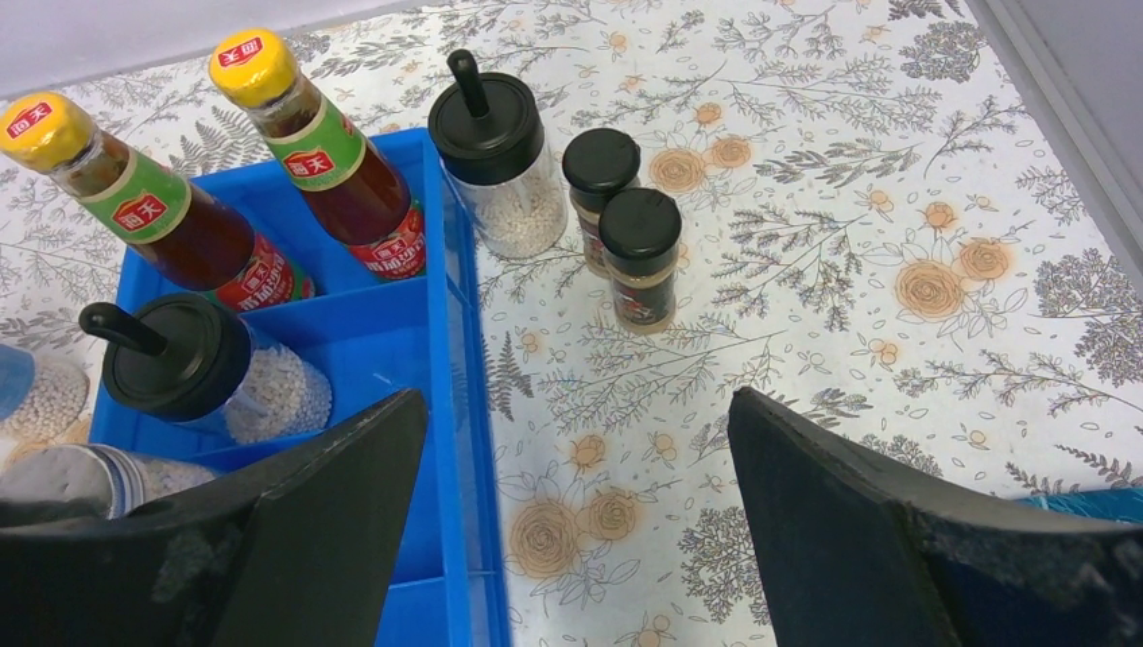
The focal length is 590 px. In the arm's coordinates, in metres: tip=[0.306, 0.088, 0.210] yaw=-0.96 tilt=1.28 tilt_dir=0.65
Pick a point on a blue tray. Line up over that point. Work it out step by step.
Blue tray: at (391, 336)
Spot straight below the gripper: (630, 501)
Gap right in the image ~ -0.155 m
Gap up in the image ~ 0.110 m
Image right, in the arm's axes = (cos(yaw), sin(yaw)) = (cos(-0.96), sin(-0.96)) = (0.574, -0.819)
Image up, in the arm's axes = (-sin(yaw), cos(yaw)) = (0.819, 0.574)
Move = gap right * image right + gap up * image up = -0.155 * (0.574, -0.819) + 0.110 * (0.819, 0.574) = (0.001, 0.190) m
New position = tip + move = (0.306, 0.088) + (0.001, 0.190) = (0.307, 0.278) m
Distance to move = sqrt(0.001**2 + 0.190**2) = 0.190 m
Already lined up (within 0.02 m)? 0.190 >= 0.02, so no
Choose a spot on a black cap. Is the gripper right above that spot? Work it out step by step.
Black cap: at (485, 128)
Spot straight below the gripper: (630, 501)
Gap right in the image ~ -0.062 m
Gap up in the image ~ 0.181 m
Image right, in the arm's axes = (cos(yaw), sin(yaw)) = (cos(-0.96), sin(-0.96)) = (0.574, -0.819)
Image up, in the arm's axes = (-sin(yaw), cos(yaw)) = (0.819, 0.574)
Move = gap right * image right + gap up * image up = -0.062 * (0.574, -0.819) + 0.181 * (0.819, 0.574) = (0.113, 0.155) m
New position = tip + move = (0.306, 0.088) + (0.113, 0.155) = (0.419, 0.243) m
Distance to move = sqrt(0.113**2 + 0.155**2) = 0.192 m
Lined up (within 0.02 m)? 0.192 >= 0.02, so no
